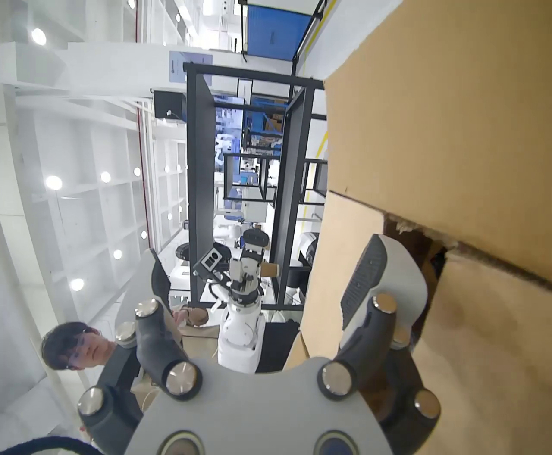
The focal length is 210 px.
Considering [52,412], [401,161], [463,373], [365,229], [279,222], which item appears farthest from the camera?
[52,412]

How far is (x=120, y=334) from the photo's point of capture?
0.07m

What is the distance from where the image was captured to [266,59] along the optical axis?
10.269 ft

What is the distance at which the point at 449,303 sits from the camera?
95 millimetres

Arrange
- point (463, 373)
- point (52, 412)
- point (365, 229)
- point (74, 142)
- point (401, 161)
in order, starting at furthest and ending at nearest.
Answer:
point (74, 142), point (52, 412), point (365, 229), point (401, 161), point (463, 373)

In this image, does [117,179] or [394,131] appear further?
[117,179]

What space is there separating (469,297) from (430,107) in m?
0.09

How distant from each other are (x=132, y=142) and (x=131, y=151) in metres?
0.21

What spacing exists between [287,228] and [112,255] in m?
5.07

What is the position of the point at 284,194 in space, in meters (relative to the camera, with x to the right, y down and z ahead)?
(0.056, -0.145, 0.881)

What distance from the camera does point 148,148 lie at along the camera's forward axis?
15.334 feet

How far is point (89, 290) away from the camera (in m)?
3.90

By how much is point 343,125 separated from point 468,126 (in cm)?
12.0

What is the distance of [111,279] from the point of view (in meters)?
4.42

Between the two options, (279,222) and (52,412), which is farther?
(52,412)

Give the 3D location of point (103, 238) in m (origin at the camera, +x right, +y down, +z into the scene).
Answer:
(-3.472, 0.162, 4.222)

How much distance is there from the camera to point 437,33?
80 millimetres

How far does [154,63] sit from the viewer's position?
2904mm

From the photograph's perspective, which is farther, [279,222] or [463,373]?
[279,222]

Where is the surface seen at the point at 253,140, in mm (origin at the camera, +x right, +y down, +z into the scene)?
(-260, -1305, 2996)

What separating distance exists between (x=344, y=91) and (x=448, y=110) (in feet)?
0.36

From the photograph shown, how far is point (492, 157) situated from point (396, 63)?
77 millimetres

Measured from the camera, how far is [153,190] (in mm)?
5045
